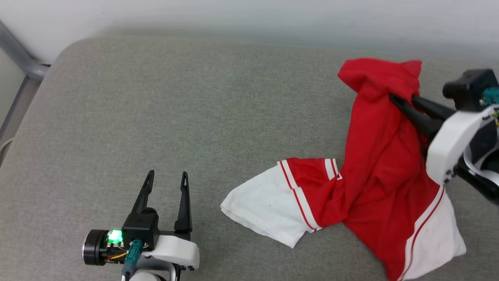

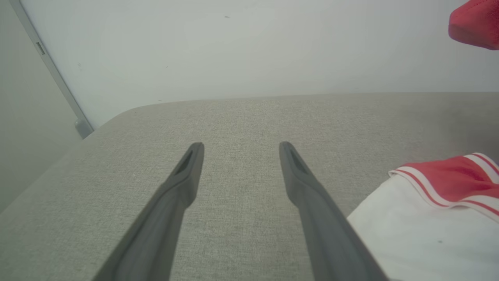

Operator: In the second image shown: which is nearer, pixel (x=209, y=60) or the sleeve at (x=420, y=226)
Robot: the sleeve at (x=420, y=226)
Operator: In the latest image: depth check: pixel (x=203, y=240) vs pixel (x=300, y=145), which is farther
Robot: pixel (x=300, y=145)
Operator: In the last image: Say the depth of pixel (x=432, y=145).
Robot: approx. 24.6 cm
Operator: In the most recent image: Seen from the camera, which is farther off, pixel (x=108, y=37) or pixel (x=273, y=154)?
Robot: pixel (x=108, y=37)
